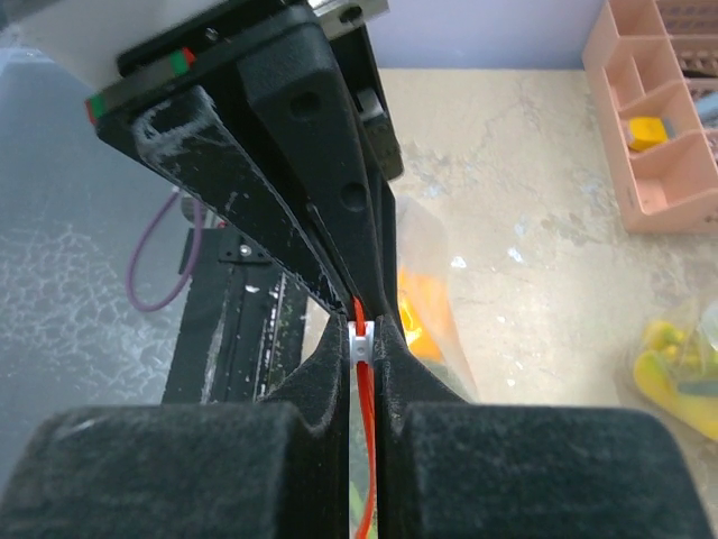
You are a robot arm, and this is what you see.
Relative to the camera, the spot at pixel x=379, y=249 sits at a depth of 6.2 in.
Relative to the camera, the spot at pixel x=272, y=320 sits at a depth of 20.3 in.
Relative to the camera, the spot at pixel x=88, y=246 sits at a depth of 22.1 in.
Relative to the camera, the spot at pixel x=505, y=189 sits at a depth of 23.0 in.
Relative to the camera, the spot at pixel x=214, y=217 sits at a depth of 22.5 in.
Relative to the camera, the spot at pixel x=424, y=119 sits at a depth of 25.3 in.
